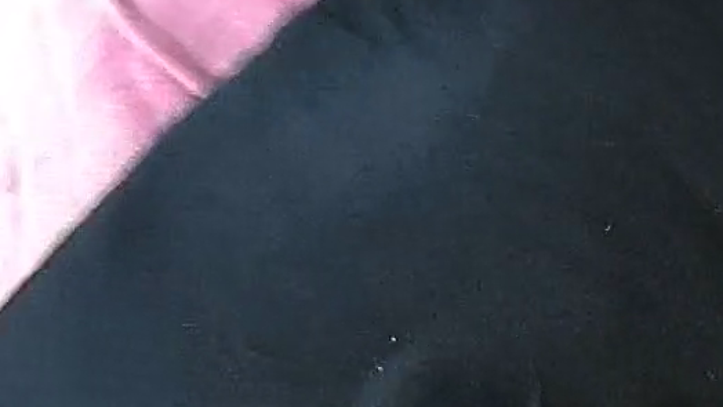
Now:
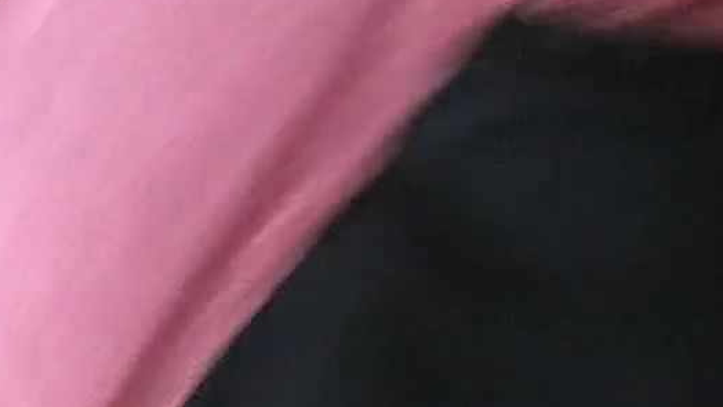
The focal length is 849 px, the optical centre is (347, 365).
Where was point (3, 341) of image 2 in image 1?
out of view
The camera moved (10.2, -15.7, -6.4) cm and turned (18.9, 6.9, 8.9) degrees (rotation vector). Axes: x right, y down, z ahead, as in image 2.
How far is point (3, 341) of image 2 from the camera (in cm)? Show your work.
Same point in image 1: out of view, so can't triangulate
Estimated depth ≈ 44.5 cm
